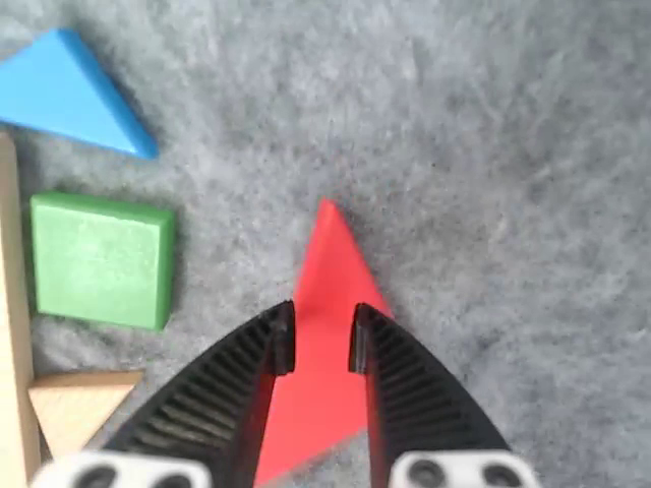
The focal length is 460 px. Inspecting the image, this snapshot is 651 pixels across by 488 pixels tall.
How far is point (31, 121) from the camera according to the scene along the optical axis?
4.42 inches

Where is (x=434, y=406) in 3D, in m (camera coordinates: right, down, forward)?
(0.022, 0.032, 0.089)

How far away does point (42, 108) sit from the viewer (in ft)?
0.364

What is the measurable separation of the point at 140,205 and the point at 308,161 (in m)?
0.048

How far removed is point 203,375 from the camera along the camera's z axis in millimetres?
94

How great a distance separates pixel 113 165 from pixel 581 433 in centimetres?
16.8

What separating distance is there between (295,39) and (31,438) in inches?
5.87

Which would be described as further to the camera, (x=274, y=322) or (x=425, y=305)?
(x=425, y=305)

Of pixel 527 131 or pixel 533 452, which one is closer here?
pixel 527 131

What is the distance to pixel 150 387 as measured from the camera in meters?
0.152

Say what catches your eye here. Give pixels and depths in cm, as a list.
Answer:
- grey counter (509,153): 12.1 cm
- green square (100,259): 12.6 cm
- red triangle (326,268): 12.9 cm

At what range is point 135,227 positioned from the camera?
0.402ft

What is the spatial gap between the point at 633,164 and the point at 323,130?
0.265 ft

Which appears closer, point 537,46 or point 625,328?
point 537,46

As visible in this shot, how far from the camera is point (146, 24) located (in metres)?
0.112

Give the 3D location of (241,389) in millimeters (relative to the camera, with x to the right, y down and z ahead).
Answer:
(-16, 30, 92)

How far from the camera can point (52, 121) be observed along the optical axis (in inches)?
4.41

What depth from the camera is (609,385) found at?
0.480ft
